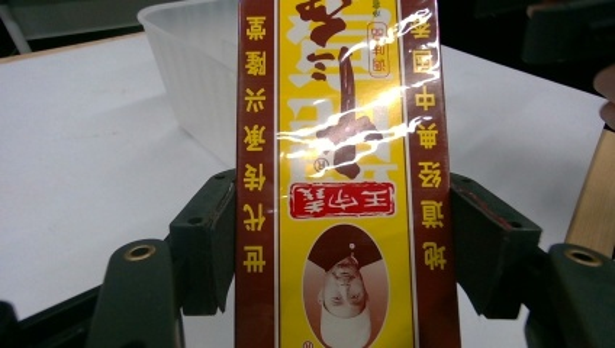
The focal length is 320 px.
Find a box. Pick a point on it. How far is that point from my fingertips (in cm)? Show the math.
Where the fingertips would meet: pixel (334, 195), depth ≈ 11.4 cm
Box: pixel (344, 268), depth ≈ 7.9 cm
Ahead = object depth - fingertip depth = 7.9 - 11.4 = -3.5 cm
Right of the fingertips ≈ 0.0 cm
Down from the fingertips ≈ 1.6 cm
Straight-line distance = √(ahead² + right² + down²) = √((-3.5)² + 0.0² + 1.6²) = 3.8 cm
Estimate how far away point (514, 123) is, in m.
0.34
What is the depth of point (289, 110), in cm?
8.4
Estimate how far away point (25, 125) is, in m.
0.26
